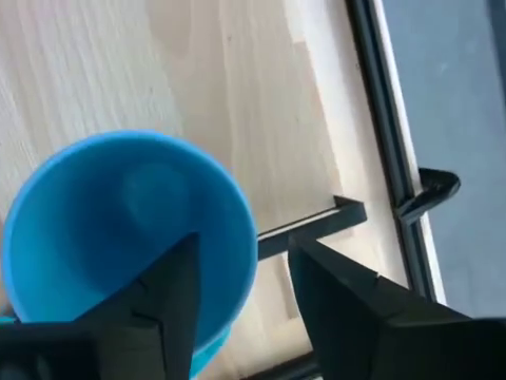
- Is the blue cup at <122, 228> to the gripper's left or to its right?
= left
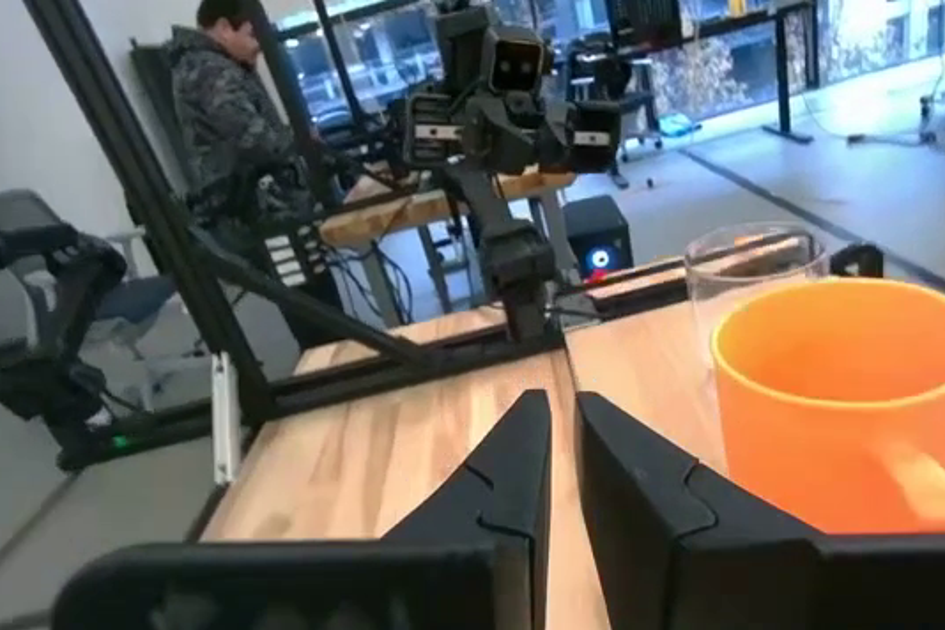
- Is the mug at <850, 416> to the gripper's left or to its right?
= right
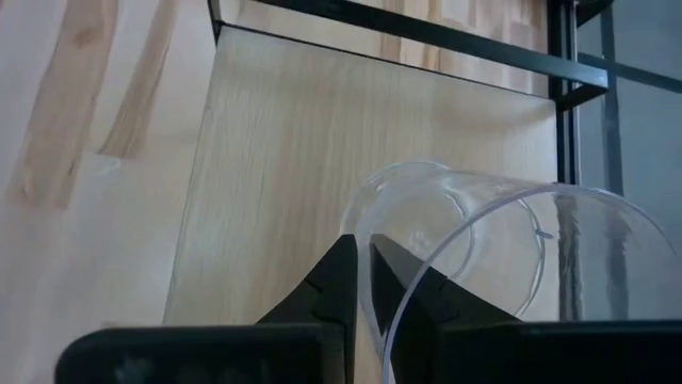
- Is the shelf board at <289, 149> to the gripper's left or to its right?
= left
